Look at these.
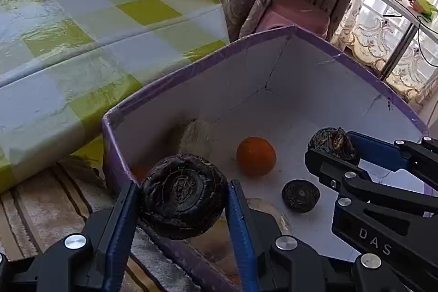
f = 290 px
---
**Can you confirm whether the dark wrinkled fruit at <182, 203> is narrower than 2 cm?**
Nope

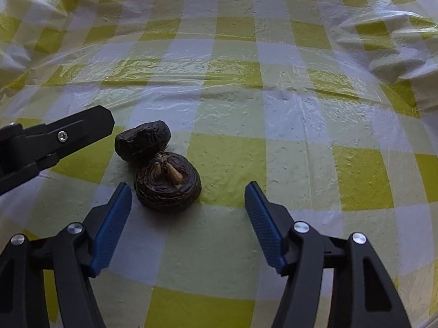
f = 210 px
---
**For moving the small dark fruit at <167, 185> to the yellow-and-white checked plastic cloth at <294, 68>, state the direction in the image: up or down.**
Up

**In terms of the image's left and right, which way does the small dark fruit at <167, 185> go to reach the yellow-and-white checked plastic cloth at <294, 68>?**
Right

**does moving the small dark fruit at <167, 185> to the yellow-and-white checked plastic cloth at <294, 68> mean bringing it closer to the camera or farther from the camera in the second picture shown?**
Farther

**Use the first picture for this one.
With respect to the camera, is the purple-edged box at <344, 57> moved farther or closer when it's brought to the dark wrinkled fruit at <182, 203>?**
Closer

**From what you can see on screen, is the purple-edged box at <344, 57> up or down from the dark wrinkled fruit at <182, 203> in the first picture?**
Up

